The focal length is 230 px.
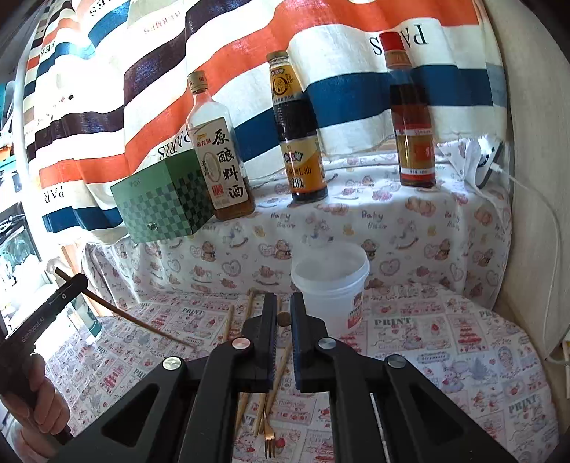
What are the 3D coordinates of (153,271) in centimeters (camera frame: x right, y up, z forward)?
(-30.3, -9.0, 44.8)

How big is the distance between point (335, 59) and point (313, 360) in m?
0.306

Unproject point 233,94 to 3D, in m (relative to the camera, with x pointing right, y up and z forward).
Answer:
(-0.083, 0.226, 0.315)

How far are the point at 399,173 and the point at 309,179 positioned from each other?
17.2cm

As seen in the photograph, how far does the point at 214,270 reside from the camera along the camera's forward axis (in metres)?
0.392

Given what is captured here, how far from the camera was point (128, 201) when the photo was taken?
0.343 metres

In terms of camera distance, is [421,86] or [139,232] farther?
[139,232]

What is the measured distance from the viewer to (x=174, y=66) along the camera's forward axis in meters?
0.321

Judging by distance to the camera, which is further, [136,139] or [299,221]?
[136,139]

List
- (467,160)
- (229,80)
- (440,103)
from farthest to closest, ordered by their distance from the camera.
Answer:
1. (229,80)
2. (467,160)
3. (440,103)

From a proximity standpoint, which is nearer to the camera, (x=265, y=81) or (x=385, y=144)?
(x=265, y=81)

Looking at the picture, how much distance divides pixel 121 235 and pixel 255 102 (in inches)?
17.57

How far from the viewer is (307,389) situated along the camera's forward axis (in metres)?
0.060

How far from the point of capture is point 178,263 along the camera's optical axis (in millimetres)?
408

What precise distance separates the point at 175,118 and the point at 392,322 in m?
0.534

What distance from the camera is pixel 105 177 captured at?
40.7 centimetres

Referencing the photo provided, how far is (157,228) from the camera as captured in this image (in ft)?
1.175

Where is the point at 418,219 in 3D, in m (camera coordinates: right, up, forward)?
(0.192, 0.019, 0.284)

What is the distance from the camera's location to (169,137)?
1.351ft

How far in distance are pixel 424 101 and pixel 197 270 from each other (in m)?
0.484

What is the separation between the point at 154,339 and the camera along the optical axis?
1.070ft

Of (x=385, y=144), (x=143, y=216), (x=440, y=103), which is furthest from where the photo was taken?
(x=385, y=144)

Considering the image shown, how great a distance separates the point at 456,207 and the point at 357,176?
185 mm
